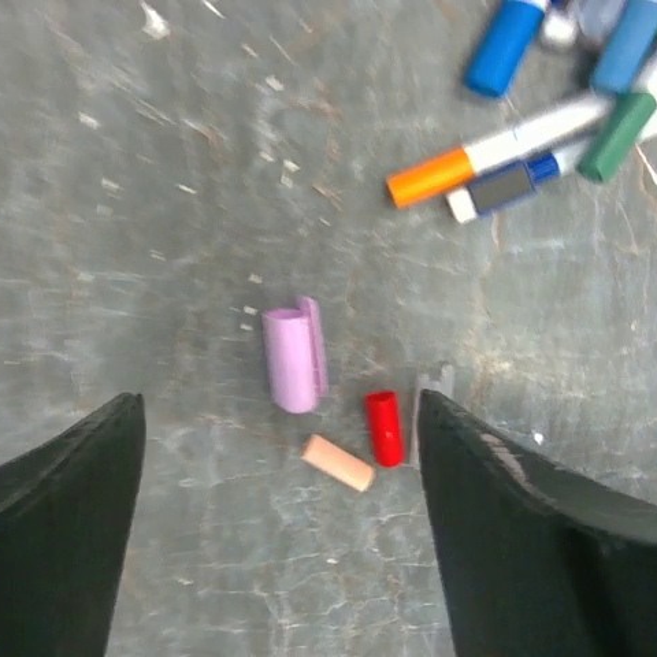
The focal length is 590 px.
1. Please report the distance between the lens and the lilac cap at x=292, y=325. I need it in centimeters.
about 22.7 cm
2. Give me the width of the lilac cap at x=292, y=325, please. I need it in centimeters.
about 2.3 cm
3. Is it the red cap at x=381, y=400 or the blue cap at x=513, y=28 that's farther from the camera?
the red cap
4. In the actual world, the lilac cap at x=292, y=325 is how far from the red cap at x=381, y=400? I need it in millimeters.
about 51 mm
